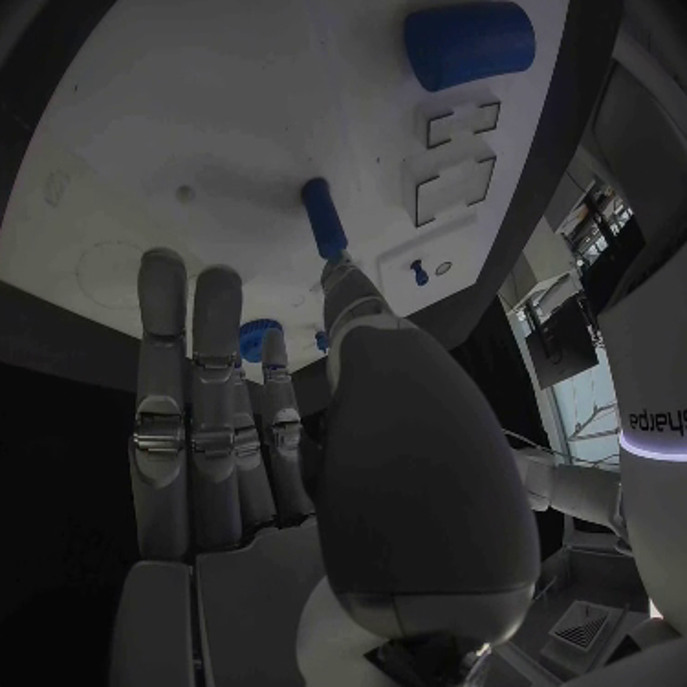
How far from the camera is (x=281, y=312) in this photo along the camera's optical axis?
248 millimetres

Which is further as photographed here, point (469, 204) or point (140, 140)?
point (469, 204)

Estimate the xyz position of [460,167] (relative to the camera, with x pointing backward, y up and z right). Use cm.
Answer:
(-15.0, 9.9, 8.2)

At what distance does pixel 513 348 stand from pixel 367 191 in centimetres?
147.3

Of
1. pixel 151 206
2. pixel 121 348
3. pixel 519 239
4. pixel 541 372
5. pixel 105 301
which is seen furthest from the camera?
pixel 541 372

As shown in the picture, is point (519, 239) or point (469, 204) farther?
point (519, 239)

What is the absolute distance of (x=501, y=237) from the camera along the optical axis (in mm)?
280

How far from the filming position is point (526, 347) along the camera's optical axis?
1.454 meters

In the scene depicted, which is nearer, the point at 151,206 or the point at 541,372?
the point at 151,206

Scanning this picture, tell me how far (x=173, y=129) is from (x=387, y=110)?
11.2cm

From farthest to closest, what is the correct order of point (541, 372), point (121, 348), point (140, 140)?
point (541, 372) > point (121, 348) > point (140, 140)

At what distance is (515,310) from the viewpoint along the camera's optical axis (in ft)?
4.499

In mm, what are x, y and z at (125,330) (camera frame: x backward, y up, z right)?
(-164, 15, -189)

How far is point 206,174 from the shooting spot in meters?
0.102

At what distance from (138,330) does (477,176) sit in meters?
0.294

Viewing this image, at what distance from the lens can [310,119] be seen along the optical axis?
10.5cm

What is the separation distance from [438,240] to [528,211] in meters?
0.145

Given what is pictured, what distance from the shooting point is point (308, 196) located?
0.131m

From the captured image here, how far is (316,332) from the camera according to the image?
313 millimetres

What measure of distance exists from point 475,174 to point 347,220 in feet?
0.330

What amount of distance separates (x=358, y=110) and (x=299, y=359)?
0.285m

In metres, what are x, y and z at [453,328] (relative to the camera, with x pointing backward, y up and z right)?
(-0.538, 0.030, 0.250)

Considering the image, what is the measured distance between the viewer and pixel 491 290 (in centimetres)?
42.8
